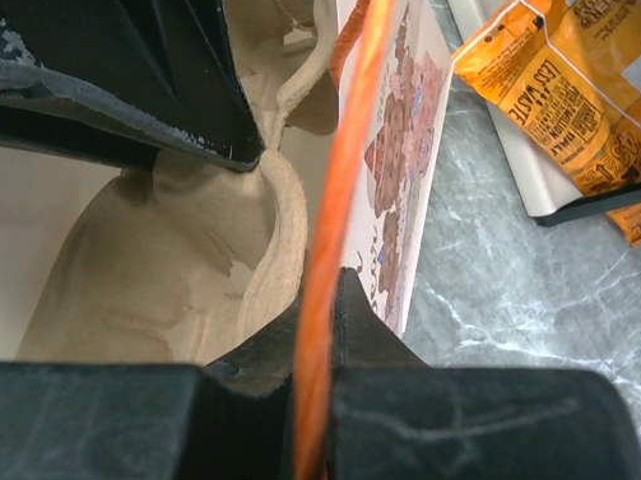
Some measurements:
Point column 3, row 71 and point column 562, row 13 differ in depth, and the closer of them is point column 3, row 71.
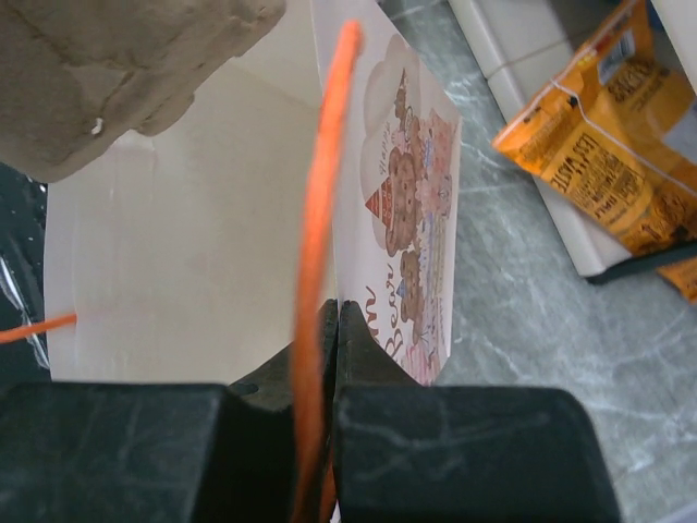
Point column 618, row 33 and point column 436, row 488 differ in depth, and the closer of them is point column 436, row 488.
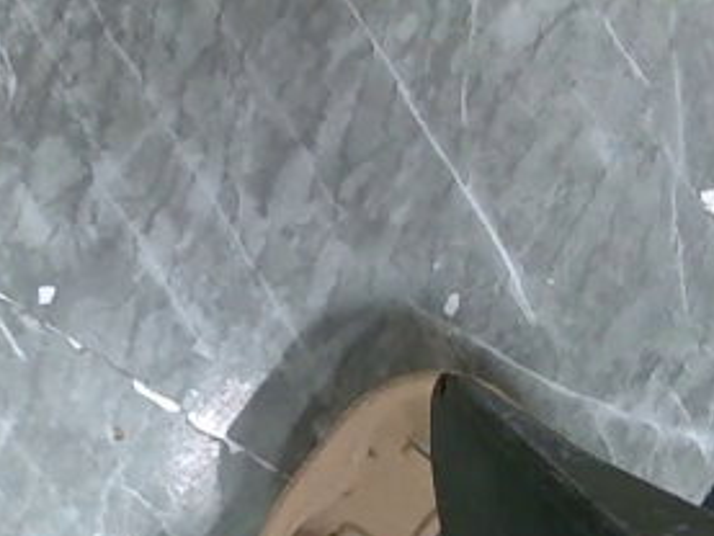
Point column 472, row 411 and point column 676, row 176 differ in depth, and the closer of them is point column 472, row 411.
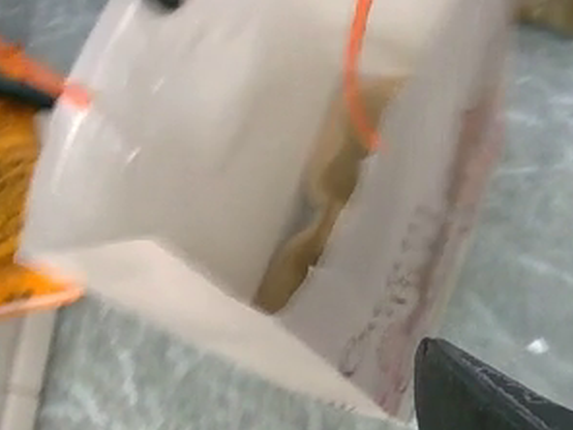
Point column 186, row 153 and point column 345, row 57 differ in depth, and the closer of them is point column 186, row 153.
